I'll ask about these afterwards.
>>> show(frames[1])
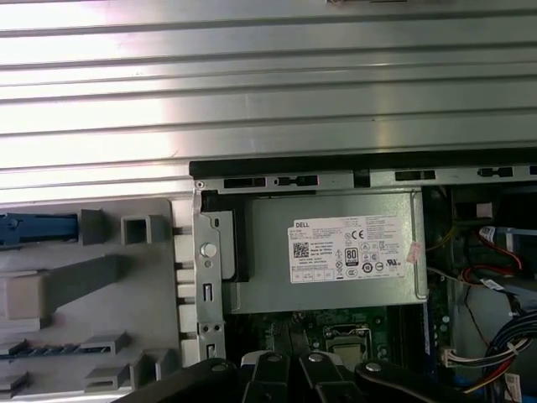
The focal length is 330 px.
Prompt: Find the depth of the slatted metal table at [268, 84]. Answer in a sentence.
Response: The range from the camera to the slatted metal table at [268, 84] is 15.1 inches.

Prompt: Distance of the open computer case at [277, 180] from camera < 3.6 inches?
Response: No

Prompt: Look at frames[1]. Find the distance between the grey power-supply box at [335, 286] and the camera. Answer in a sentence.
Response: The grey power-supply box at [335, 286] lies at roughly 8.8 inches from the camera.

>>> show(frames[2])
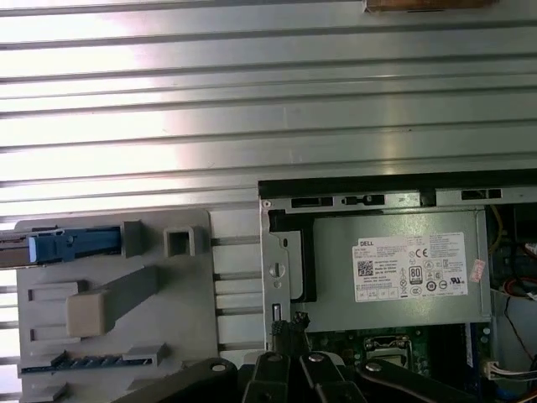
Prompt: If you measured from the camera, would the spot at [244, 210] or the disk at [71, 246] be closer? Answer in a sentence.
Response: Between the spot at [244, 210] and the disk at [71, 246], the lens is nearest to the disk at [71, 246].

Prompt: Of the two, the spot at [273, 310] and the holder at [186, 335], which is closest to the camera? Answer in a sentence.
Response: The nearer to the camera, of the spot at [273, 310] and the holder at [186, 335], is the spot at [273, 310].

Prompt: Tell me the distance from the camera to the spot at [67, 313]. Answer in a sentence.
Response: The distance between the camera and the spot at [67, 313] comes out to 9.1 inches.

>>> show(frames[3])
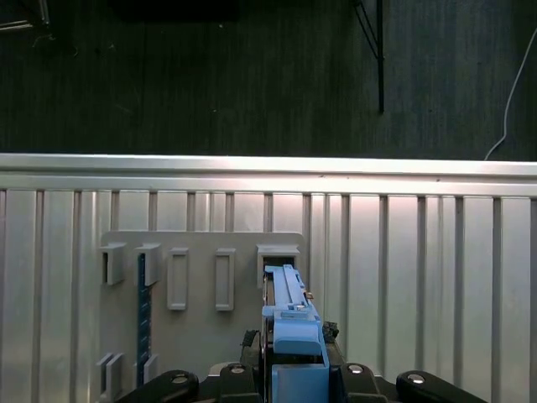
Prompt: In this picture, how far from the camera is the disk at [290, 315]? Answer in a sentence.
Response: In this image, the depth of the disk at [290, 315] is roughly 5.9 inches.

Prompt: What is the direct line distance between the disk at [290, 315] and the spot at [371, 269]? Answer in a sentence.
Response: The disk at [290, 315] and the spot at [371, 269] are 8.5 inches apart.

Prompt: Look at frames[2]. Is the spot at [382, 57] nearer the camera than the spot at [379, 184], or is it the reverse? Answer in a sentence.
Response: Of the spot at [382, 57] and the spot at [379, 184], nearest the camera position is the spot at [379, 184].

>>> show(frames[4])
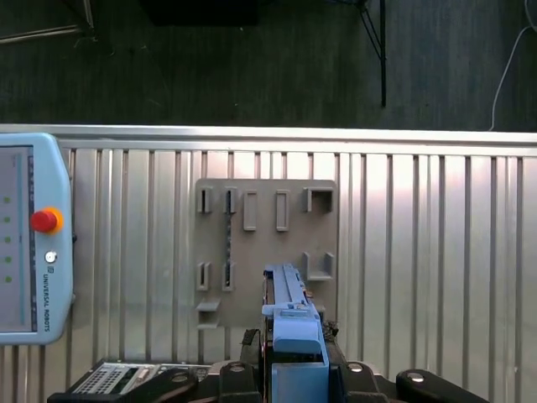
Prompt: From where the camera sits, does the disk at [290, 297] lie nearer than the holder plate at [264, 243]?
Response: Yes

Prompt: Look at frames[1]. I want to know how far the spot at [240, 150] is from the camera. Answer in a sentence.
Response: The spot at [240, 150] has a depth from the camera of 15.0 inches.

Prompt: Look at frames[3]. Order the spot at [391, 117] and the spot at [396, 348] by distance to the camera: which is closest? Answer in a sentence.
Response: Of the spot at [391, 117] and the spot at [396, 348], the camera is closer to the spot at [396, 348].

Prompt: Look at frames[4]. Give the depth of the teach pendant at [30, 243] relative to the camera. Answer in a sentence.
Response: The teach pendant at [30, 243] sits 18.0 inches from the camera.

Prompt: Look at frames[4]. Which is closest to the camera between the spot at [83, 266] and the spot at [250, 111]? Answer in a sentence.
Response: Between the spot at [83, 266] and the spot at [250, 111], the one that comes first in depth is the spot at [83, 266].

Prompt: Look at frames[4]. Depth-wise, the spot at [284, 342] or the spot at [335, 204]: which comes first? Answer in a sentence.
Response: In the comparison between the spot at [284, 342] and the spot at [335, 204], the closer to the camera is the spot at [284, 342].

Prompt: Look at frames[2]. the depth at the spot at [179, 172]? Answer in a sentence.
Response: The distance between the camera and the spot at [179, 172] comes out to 14.9 inches.

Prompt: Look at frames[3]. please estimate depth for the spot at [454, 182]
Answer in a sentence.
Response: Along the camera's viewing axis, the spot at [454, 182] is 13.6 inches out.

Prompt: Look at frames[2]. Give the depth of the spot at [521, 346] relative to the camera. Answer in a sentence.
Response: Seen from the camera, the spot at [521, 346] lies at a depth of 14.2 inches.

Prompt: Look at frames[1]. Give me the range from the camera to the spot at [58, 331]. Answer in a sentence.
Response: The z-distance from the camera to the spot at [58, 331] is 14.3 inches.

